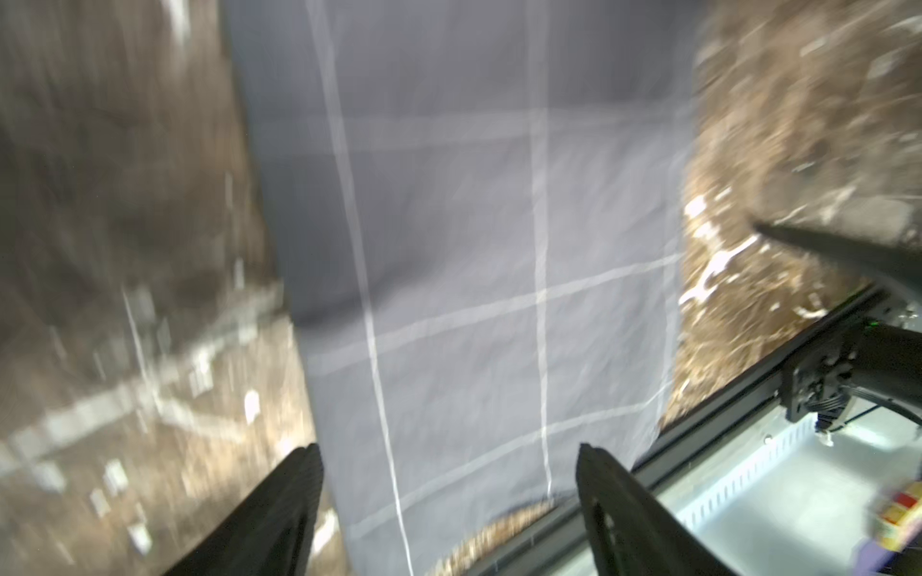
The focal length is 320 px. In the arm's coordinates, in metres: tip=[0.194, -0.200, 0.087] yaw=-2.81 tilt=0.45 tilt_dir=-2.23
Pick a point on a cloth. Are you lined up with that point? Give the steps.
Cloth: pixel (472, 137)
Where the gripper would land: (400, 355)
Offset right in the picture: about 0.037 m
Offset up in the picture: about 0.097 m
Picture right, in the arm's axes = (cos(yaw), sin(yaw)) = (cos(-2.81), sin(-2.81)) = (-0.946, -0.326)
Picture up, in the arm's axes = (-sin(yaw), cos(yaw)) = (0.326, -0.946)
Move = offset right * picture right + offset up * picture up = 0.037 * (-0.946, -0.326) + 0.097 * (0.326, -0.946) = (-0.003, -0.104) m
Goal = tip + move = (0.194, -0.200) + (-0.003, -0.104) = (0.191, -0.304) m
Length of the move = sqrt((-0.003)^2 + (-0.104)^2) = 0.104 m
Lined up (within 0.02 m)? 0.104 >= 0.02, so no
